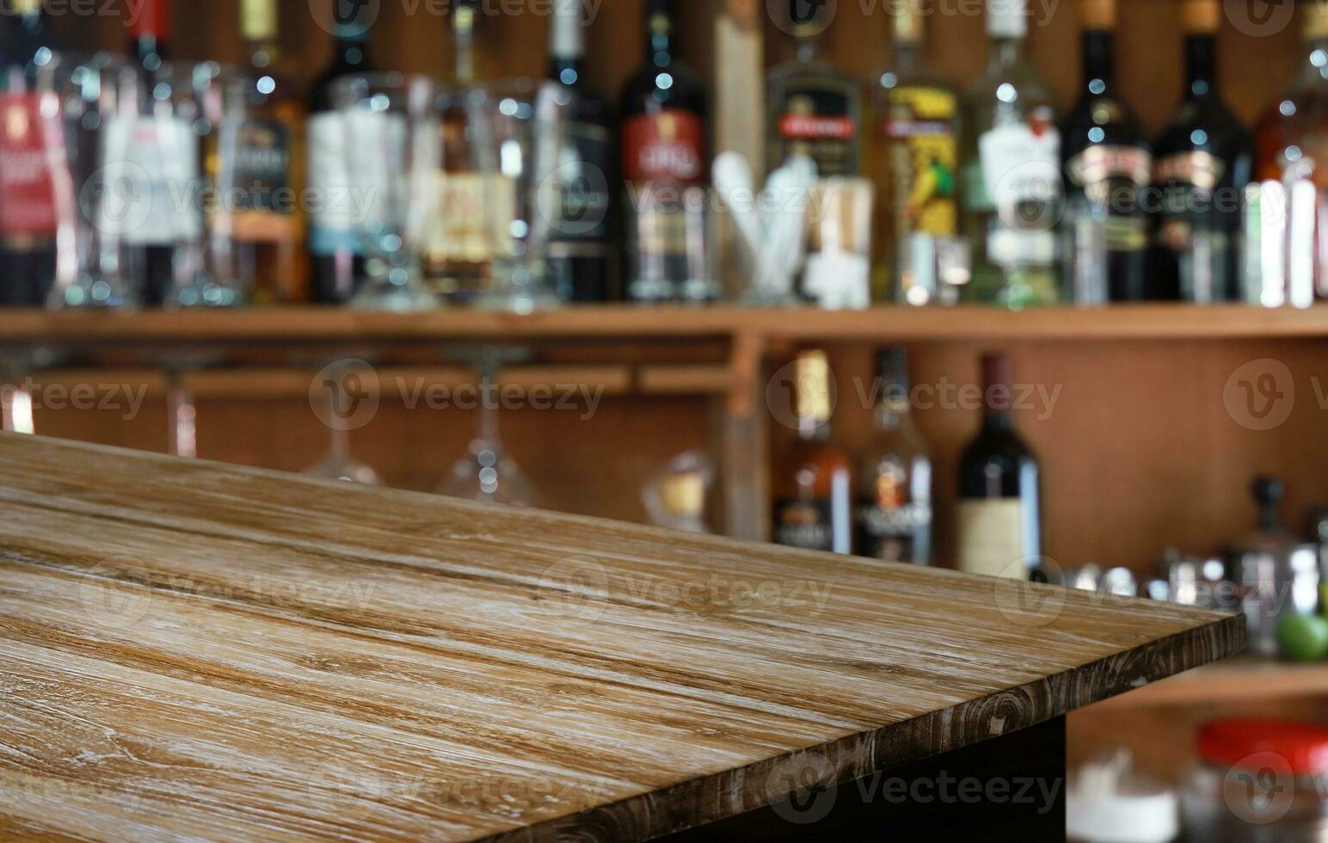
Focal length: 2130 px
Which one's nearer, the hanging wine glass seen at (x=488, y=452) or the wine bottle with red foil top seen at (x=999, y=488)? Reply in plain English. The hanging wine glass sits closer.
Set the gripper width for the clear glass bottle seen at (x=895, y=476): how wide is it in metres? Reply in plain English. I'd put it at 0.07 metres.
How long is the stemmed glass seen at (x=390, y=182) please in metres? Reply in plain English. Around 0.20 metres, longest side.
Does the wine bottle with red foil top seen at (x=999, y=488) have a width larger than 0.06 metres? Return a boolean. True
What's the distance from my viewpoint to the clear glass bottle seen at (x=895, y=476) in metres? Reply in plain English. The camera is 1.97 metres from the clear glass bottle seen at (x=895, y=476).
